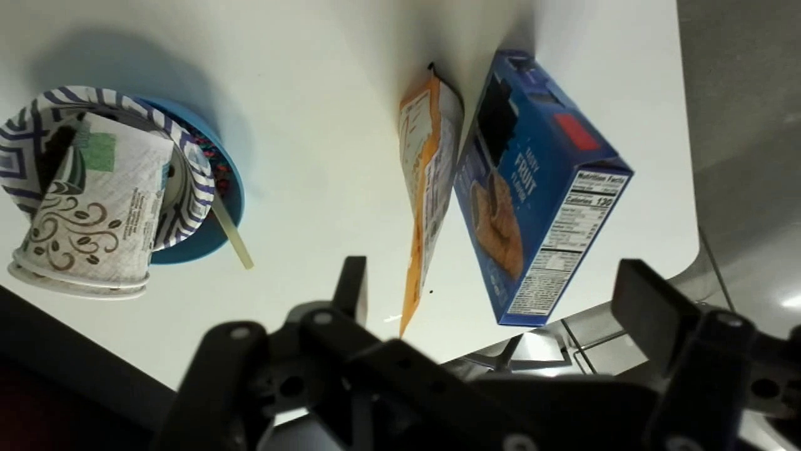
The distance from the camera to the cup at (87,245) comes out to 31.9 centimetres.
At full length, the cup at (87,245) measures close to 11.6 centimetres.
